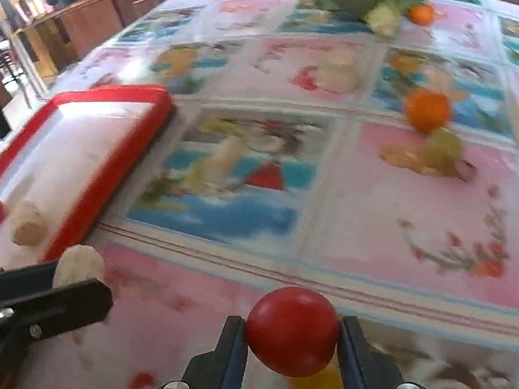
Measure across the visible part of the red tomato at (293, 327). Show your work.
Physical size ≈ 3.1 cm
Opposite edges: (272, 371), (312, 290)
Size in pixels = √((312 − 272)² + (371 − 290)²) = 90 px
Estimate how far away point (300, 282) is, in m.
0.183
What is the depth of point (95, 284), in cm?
12.7
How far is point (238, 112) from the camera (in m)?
0.278
